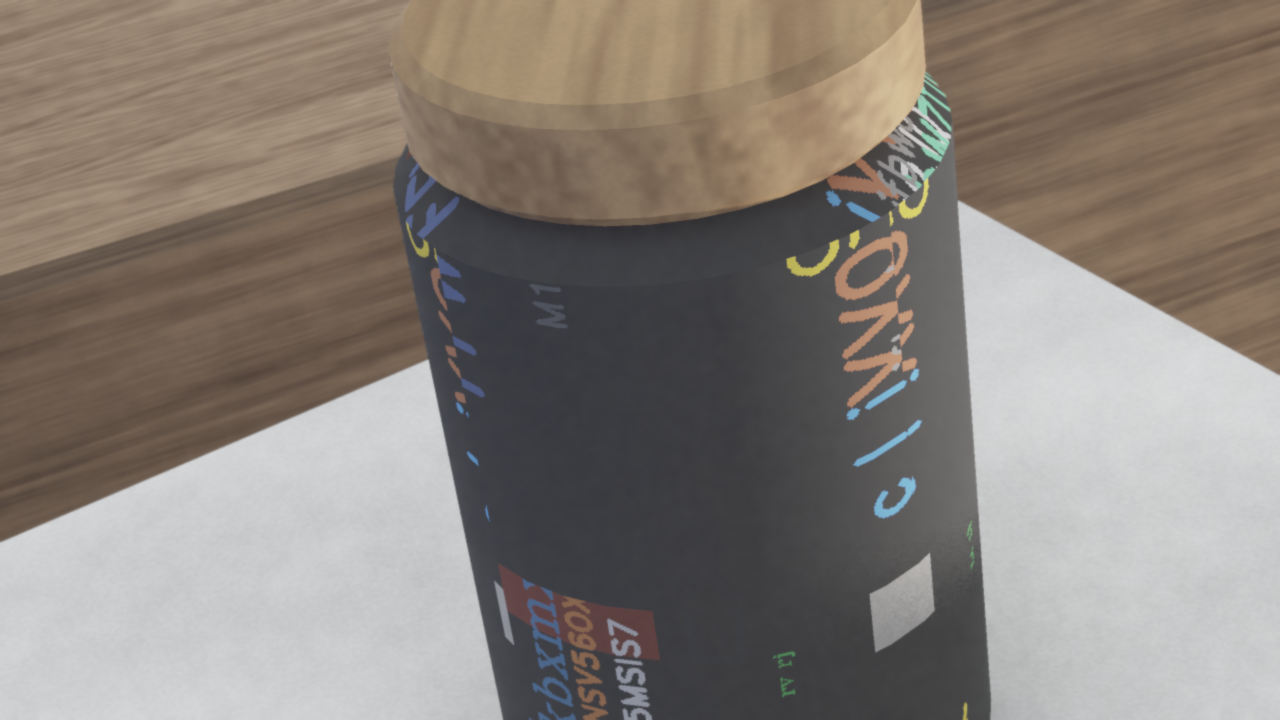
| measured depth of point (x=553, y=171) | 264 mm |
| measured depth of point (x=541, y=45) | 275 mm |
| measured depth of point (x=770, y=182) | 265 mm |
